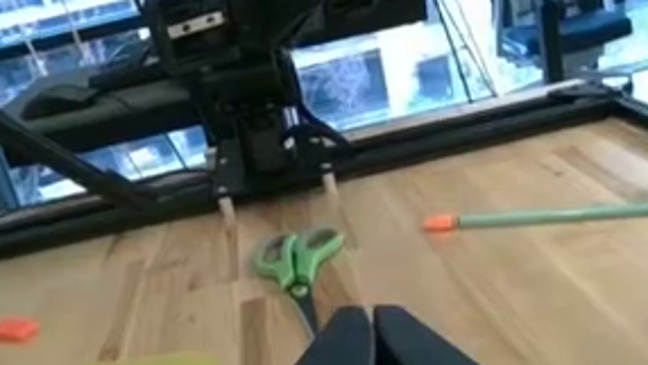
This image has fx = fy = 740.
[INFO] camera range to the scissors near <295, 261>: 60.1 cm
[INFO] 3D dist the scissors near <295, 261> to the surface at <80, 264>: 24.4 cm
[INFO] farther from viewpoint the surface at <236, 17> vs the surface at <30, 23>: the surface at <30, 23>
